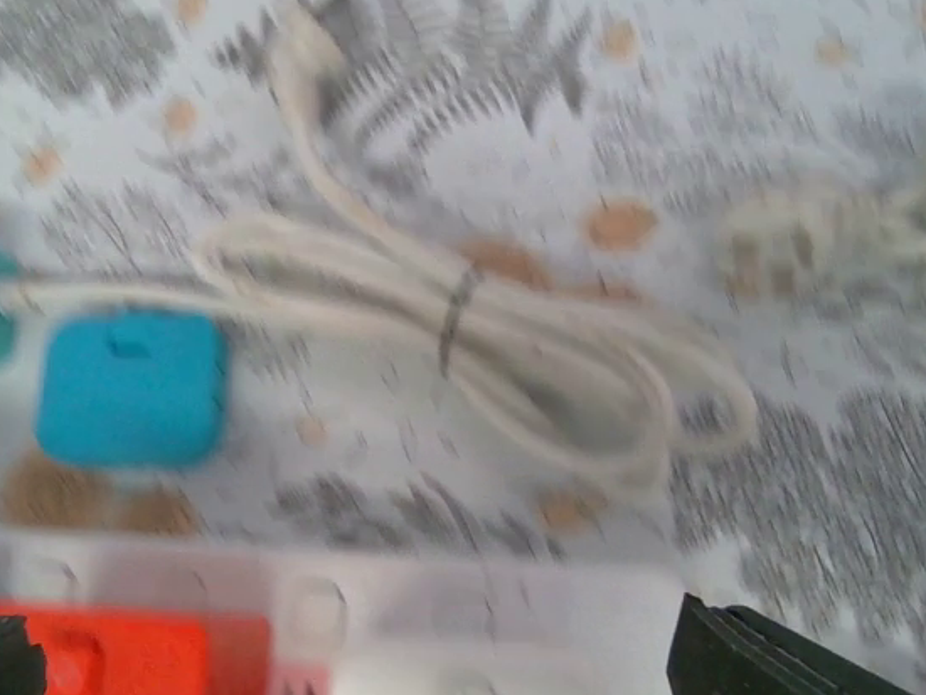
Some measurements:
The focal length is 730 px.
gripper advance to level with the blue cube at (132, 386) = 15 centimeters
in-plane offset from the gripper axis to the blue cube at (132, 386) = 8 centimeters left, then 3 centimeters down
